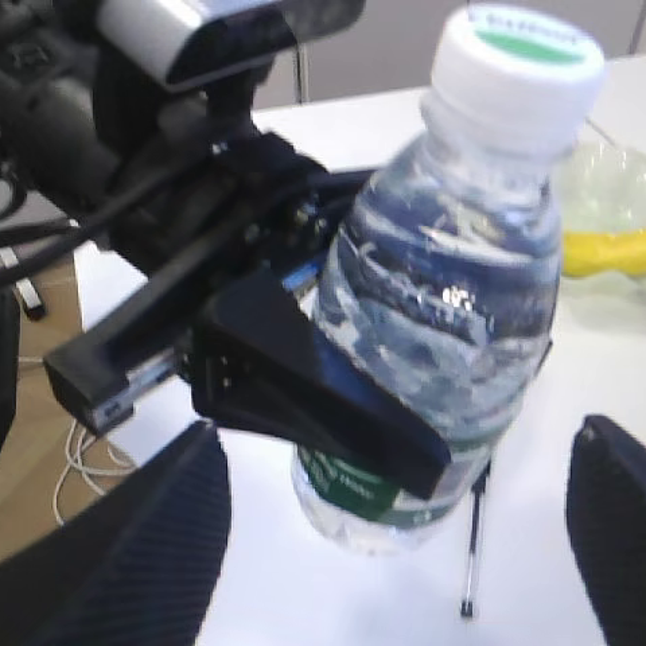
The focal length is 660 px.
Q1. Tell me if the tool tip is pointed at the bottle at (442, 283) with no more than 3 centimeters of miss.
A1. Yes.

